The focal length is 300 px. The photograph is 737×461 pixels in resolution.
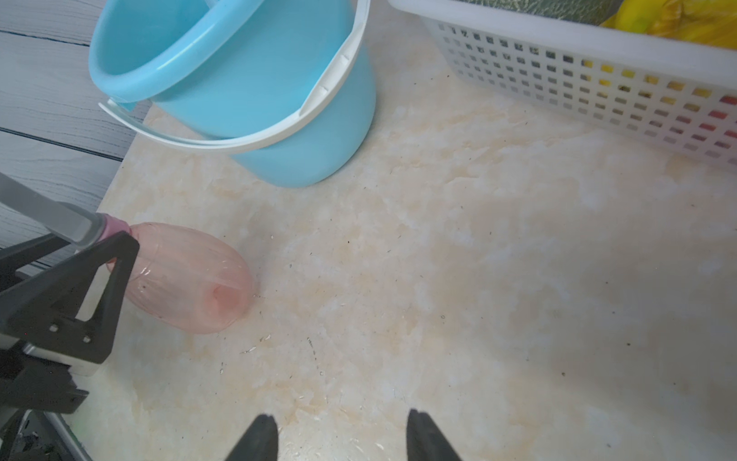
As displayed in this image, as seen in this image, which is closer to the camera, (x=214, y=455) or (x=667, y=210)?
(x=667, y=210)

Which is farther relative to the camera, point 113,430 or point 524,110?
point 113,430

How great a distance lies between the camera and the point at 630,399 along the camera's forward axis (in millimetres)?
186

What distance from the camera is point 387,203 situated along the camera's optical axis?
0.286 metres

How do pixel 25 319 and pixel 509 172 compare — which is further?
pixel 509 172

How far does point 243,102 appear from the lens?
0.202 m

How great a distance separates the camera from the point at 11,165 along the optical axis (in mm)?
429

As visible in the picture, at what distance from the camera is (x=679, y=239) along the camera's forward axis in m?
0.205

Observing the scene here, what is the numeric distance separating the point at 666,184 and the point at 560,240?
6.9cm

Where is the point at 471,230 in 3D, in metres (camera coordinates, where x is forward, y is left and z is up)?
(0.251, -0.081, -0.001)

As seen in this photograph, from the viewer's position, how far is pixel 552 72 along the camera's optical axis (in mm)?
211

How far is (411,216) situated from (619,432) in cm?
18.3

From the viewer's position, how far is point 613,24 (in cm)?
20.5

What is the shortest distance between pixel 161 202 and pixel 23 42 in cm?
31.3

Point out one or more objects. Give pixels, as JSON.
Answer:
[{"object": "pink translucent spray bottle", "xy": [191, 276]}]

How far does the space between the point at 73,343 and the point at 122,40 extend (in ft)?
0.713

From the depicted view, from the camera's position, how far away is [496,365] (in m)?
0.213

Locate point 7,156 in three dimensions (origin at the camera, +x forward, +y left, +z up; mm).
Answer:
(425, 555, 108)
